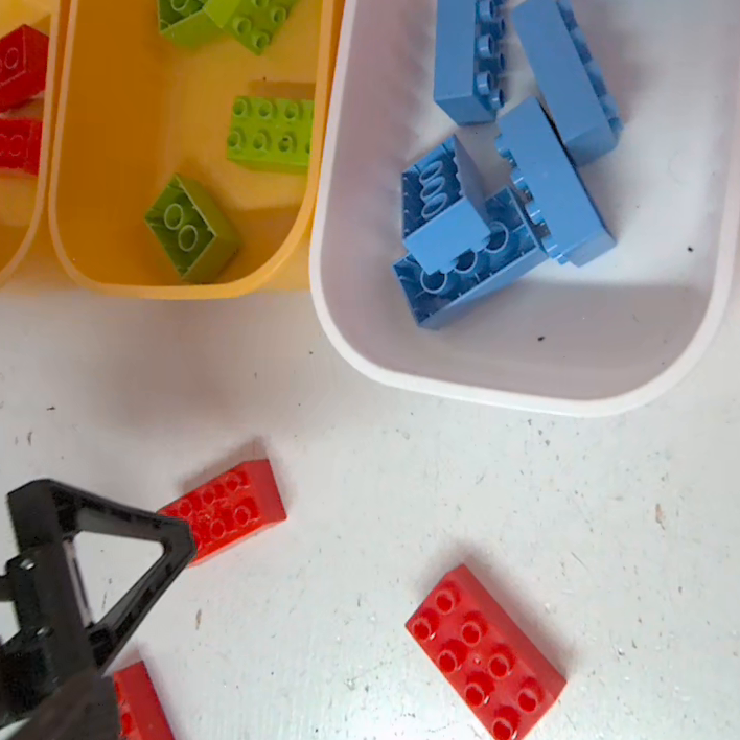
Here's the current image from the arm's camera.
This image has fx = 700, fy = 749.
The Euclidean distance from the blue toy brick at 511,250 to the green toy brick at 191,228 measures 7.1 inches.
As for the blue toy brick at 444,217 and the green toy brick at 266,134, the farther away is the green toy brick.
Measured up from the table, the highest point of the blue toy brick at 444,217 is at 2.3 inches.
